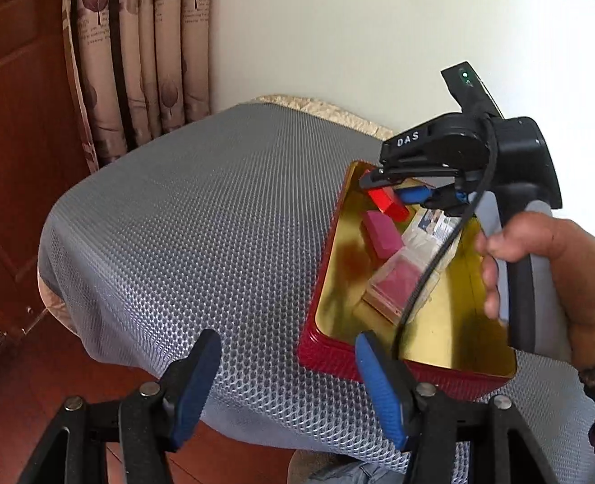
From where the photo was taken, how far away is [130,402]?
61 millimetres

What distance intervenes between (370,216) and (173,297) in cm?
25.8

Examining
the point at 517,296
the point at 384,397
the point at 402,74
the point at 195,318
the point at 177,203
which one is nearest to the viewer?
the point at 384,397

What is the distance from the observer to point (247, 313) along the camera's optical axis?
0.880 feet

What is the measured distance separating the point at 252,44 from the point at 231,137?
432mm

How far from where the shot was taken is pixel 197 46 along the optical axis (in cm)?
69.3

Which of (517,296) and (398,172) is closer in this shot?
(517,296)

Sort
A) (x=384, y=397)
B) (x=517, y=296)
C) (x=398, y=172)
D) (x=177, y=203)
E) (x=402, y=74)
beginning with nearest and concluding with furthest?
(x=384, y=397) → (x=517, y=296) → (x=398, y=172) → (x=177, y=203) → (x=402, y=74)

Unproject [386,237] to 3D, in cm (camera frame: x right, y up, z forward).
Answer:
(11.0, 0.6, 33.2)

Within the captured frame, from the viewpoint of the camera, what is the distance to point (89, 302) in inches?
15.33

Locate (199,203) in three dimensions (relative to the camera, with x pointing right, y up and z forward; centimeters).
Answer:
(-13.6, 5.4, 36.5)

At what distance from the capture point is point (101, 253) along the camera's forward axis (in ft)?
0.945

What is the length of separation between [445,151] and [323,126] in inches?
20.09

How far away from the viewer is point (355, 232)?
1.131 ft

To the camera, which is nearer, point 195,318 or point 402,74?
point 195,318

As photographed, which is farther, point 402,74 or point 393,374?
point 402,74

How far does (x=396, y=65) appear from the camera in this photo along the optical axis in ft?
1.772

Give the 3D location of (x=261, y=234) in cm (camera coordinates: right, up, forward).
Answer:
(-4.5, 1.0, 34.4)

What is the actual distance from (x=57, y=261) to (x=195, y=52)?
744mm

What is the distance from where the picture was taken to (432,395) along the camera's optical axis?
0.225ft

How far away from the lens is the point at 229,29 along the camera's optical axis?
677mm

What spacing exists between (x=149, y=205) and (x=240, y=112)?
1.201 feet

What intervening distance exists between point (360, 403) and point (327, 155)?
422mm
